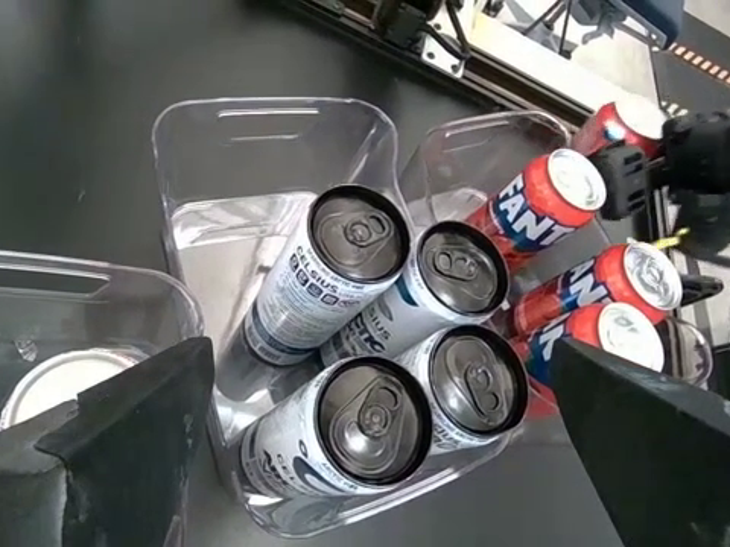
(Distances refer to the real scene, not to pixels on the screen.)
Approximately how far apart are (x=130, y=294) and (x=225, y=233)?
13.7cm

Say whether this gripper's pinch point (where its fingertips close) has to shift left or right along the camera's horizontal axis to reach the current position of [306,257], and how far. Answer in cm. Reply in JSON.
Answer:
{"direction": "left", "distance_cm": 3.2}

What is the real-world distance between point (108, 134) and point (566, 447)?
470mm

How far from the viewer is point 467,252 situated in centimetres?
26.3

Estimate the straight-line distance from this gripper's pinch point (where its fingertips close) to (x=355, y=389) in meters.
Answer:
0.102

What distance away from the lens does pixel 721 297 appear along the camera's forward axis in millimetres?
2093

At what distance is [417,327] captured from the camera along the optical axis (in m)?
0.254

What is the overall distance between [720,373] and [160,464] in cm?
211.6

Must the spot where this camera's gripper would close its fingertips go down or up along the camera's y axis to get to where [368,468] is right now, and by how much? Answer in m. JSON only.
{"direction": "down", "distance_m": 0.058}

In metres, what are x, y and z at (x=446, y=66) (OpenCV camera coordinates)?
(0.090, -0.232, 0.555)

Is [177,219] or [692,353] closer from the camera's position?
[177,219]

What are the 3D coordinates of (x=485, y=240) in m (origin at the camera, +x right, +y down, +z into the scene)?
(0.064, -0.018, 0.268)

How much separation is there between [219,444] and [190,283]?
11.8cm

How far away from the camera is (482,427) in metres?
0.219

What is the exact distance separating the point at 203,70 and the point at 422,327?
1.119 ft

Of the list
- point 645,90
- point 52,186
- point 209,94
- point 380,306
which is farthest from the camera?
point 645,90

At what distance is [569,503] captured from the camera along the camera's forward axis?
16.45 inches

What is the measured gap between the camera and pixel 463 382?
22.6 centimetres

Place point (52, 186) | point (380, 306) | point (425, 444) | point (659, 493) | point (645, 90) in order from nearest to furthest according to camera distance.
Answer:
point (659, 493)
point (425, 444)
point (380, 306)
point (52, 186)
point (645, 90)

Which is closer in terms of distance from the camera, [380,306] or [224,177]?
[380,306]

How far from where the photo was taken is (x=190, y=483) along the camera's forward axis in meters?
0.308

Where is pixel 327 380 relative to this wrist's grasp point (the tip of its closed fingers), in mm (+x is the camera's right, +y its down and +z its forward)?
(-20, 25, 94)

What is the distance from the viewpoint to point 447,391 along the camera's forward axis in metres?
0.222

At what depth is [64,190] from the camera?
1.147ft

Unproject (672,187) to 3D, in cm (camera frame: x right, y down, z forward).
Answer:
(26.2, -7.3, 43.4)

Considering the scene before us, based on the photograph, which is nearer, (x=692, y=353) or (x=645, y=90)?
(x=692, y=353)
